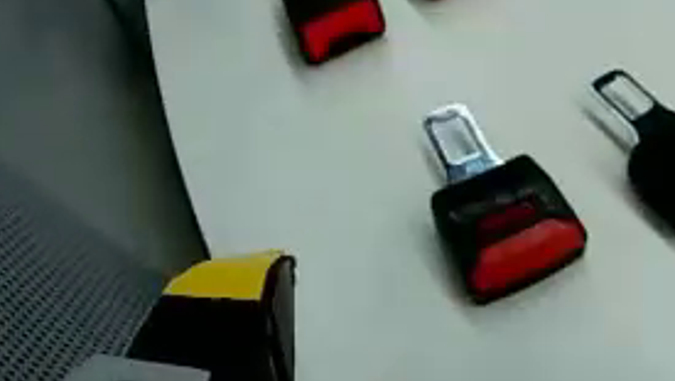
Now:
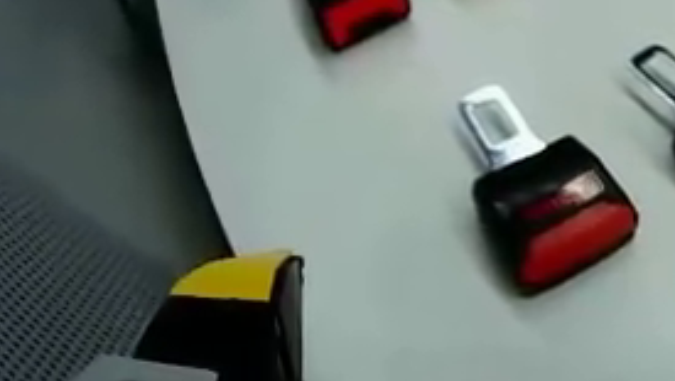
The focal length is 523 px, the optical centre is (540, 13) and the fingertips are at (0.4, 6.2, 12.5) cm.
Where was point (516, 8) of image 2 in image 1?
[487, 28]
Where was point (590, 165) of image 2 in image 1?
[542, 184]
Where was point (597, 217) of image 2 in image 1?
[546, 234]
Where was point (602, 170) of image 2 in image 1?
[554, 189]
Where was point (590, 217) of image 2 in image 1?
[539, 233]
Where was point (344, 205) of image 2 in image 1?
[315, 212]
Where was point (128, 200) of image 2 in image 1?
[114, 202]
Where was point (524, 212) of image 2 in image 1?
[479, 225]
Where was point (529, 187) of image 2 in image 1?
[485, 202]
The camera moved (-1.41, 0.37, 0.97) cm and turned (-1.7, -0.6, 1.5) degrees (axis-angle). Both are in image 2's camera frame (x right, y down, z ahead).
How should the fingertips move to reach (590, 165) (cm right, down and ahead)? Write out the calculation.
Same point in image 1: (542, 184)
Lens distortion: small
Corrected for the turn = (542, 184) rotated by (1.7, 0.6, -1.5) degrees = (552, 167)
Shift in x = 552 - 590 = -38 px
Pixels from centre = 552 - 540 = 12 px
Depth = (focal length × move right - pixels from centre × move ahead) / shift = (523 × (-1.41) - 12 × 0.97) / (-38) = (-737.43 - 11.64) / (-38) = -749.07 / (-38) = 19.7 cm
Right of the camera ≈ 1.9 cm
Down from the camera ≈ 5.9 cm
From the fingertips = (right, down, depth) - fingertips = (1.9, 5.9, 19.7) - (0.4, 6.2, 12.5) = (1.5, -0.3, 7.2) cm
Between the fingers? no
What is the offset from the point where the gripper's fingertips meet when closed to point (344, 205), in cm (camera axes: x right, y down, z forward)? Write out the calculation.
Same point in image 1: (315, 212)
Lens distortion: too large to triangulate
Depth ≈ 20.2 cm
Right of the camera ≈ -8.4 cm
Down from the camera ≈ 8.2 cm
From the fingertips = (right, down, depth) - fingertips = (-8.4, 8.2, 20.2) - (0.4, 6.2, 12.5) = (-8.8, 2.0, 7.7) cm
Between the fingers? no
